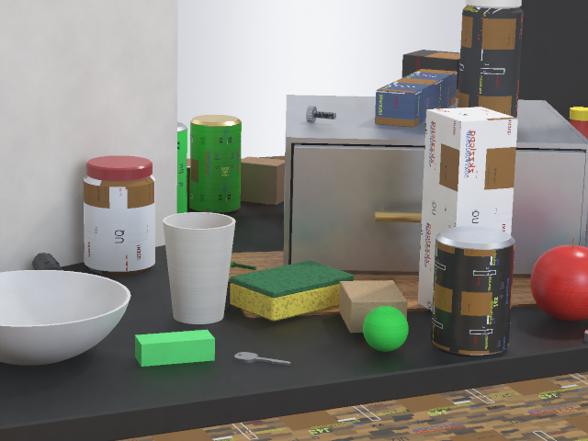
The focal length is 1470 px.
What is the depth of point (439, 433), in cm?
341.6
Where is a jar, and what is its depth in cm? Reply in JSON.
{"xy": [119, 215], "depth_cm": 158.8}
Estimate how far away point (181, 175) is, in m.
1.835
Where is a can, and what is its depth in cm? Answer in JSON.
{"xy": [472, 291], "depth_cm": 134.8}
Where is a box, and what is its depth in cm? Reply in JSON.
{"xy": [414, 97], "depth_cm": 166.0}
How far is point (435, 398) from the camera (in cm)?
364.0
